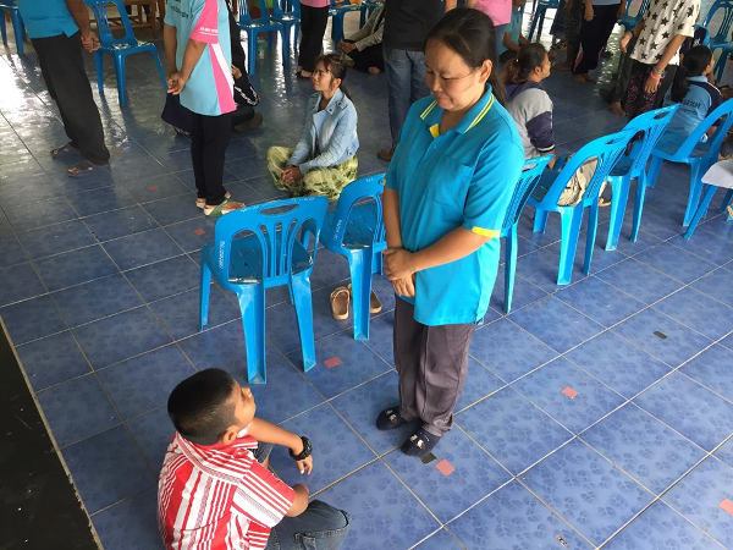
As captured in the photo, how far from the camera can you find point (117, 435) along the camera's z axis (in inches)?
84.8

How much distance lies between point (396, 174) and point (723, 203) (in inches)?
129

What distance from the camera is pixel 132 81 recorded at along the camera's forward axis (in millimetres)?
5684

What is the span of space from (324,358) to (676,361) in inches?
61.6

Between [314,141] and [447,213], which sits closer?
[447,213]

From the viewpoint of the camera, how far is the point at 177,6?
2947mm

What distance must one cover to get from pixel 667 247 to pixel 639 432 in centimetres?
165

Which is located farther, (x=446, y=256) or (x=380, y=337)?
(x=380, y=337)

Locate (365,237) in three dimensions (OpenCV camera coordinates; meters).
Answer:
(0.00, -0.16, 2.55)

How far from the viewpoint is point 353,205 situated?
258 cm

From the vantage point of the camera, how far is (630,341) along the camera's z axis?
277 cm

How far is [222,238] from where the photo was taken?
2100 millimetres

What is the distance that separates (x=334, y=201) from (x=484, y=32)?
2.08 metres

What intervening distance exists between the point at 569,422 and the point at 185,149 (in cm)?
331

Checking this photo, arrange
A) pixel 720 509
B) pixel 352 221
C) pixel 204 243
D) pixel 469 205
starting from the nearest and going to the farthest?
pixel 469 205 → pixel 720 509 → pixel 352 221 → pixel 204 243

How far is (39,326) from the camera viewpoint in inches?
103

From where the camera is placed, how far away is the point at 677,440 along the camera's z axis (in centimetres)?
227

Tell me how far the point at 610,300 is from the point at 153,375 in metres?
2.22

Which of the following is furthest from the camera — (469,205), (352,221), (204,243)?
(204,243)

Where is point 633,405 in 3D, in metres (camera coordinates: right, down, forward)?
(1.08, 0.53, 2.42)

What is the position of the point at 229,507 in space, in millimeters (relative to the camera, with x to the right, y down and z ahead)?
(-317, 537, 1380)

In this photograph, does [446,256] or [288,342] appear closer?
[446,256]

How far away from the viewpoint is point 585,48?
21.5 feet
